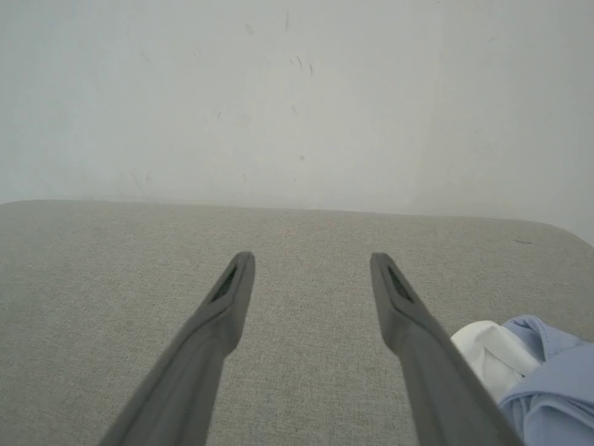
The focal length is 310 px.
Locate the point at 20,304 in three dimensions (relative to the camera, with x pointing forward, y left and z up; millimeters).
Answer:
(323, 289, -85)

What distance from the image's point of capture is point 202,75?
0.546m

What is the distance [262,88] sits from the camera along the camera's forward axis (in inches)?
21.00

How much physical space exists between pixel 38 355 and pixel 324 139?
482 mm

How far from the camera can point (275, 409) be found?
221 mm

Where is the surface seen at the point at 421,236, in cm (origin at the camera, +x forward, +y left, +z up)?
(40.5, -16.8, -1.8)

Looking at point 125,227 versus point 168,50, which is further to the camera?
point 168,50

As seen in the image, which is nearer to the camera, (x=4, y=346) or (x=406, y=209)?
(x=4, y=346)

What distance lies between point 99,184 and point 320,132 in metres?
0.550

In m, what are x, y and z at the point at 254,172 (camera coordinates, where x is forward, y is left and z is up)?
(0.630, 0.087, 0.103)

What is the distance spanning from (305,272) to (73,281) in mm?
260

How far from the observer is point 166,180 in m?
0.692

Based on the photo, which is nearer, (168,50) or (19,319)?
(19,319)

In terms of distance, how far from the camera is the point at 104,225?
0.471m

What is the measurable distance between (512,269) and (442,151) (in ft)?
0.849

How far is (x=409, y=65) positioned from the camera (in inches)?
18.24

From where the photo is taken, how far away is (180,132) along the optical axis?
61.8 cm

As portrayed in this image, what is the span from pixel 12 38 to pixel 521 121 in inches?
37.20

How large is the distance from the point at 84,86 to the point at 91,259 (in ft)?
1.370

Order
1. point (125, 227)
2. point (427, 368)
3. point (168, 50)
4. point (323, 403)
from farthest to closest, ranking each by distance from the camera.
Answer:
point (168, 50)
point (125, 227)
point (323, 403)
point (427, 368)

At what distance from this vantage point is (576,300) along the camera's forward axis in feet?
0.964

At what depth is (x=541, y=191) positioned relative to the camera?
1.706 ft

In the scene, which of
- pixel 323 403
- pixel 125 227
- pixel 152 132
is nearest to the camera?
pixel 323 403
